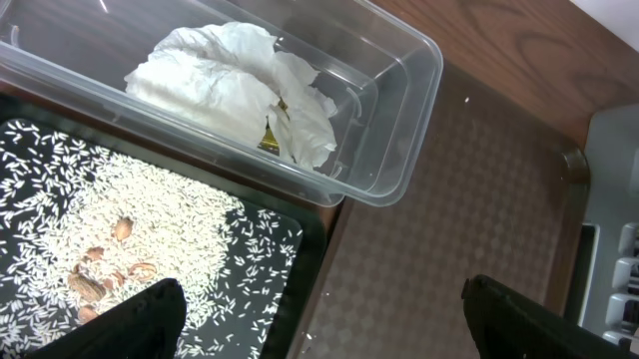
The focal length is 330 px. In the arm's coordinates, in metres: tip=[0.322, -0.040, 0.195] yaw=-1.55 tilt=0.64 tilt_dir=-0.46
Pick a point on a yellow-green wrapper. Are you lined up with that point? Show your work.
Yellow-green wrapper: pixel (270, 140)
Going straight down, the gripper lands at: (245, 240)
Error right in the image ≈ 0.011 m
Error up in the image ≈ 0.080 m
Image right, in the arm's axes = (cos(yaw), sin(yaw)) = (cos(-1.55), sin(-1.55)) = (0.021, -1.000)
Image up, in the arm's axes = (-sin(yaw), cos(yaw)) = (1.000, 0.021)
Move = error right · image right + error up · image up = 0.011 · (0.021, -1.000) + 0.080 · (1.000, 0.021) = (0.080, -0.009) m
Target = tip + move = (0.322, -0.040) + (0.080, -0.009) = (0.402, -0.049) m
Distance to move = √(0.080² + (-0.009)²) = 0.081 m
Lined up (within 0.02 m)? 0.081 ≥ 0.02, so no
